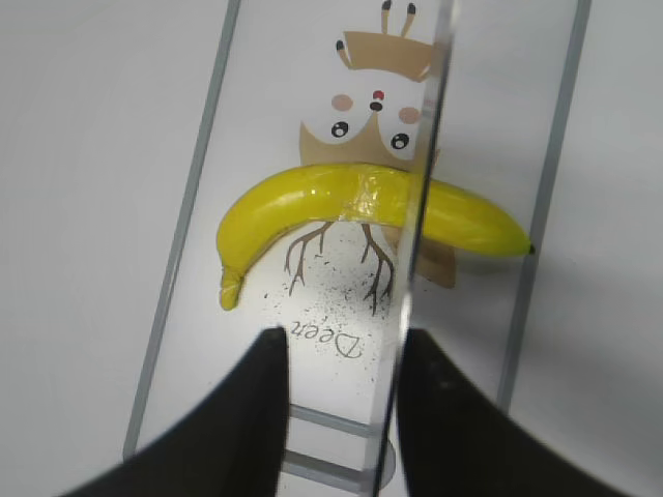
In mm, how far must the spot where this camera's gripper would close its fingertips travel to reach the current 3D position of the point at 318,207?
174

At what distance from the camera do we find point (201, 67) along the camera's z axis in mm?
337

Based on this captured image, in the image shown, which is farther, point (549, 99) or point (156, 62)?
point (156, 62)

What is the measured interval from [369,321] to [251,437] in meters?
0.240

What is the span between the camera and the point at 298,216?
11.43 inches

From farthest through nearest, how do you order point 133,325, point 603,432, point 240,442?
1. point 133,325
2. point 603,432
3. point 240,442

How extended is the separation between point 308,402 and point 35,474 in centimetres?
19.6

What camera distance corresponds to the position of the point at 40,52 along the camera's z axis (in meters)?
0.352

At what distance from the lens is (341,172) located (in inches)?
11.30

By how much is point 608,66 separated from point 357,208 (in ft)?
0.572

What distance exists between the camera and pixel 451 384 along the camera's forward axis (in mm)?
91

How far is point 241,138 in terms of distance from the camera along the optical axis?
0.328m

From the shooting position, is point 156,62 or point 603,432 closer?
point 603,432

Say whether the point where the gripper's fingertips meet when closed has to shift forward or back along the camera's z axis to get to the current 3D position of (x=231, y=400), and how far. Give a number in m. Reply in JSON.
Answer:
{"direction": "back", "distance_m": 0.034}

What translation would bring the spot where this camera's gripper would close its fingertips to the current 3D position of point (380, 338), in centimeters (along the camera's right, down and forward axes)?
(2.6, 3.2, 19.2)

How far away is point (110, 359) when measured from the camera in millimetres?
340

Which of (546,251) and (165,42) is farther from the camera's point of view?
(165,42)

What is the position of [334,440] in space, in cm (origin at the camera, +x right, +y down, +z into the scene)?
(0.0, 12.9, 31.8)

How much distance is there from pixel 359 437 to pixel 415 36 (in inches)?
9.89

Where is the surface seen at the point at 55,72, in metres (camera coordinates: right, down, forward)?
(-0.191, -0.109, 0.350)

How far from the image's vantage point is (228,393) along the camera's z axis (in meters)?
0.088

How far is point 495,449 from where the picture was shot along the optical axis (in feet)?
0.235

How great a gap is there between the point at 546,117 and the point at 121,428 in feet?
1.099

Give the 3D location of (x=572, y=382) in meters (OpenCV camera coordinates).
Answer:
(0.141, 0.089, 0.305)

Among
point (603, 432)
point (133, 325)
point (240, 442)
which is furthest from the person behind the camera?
point (133, 325)

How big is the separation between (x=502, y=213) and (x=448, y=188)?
0.033m

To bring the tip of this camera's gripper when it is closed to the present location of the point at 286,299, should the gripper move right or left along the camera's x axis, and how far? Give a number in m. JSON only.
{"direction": "left", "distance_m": 0.033}
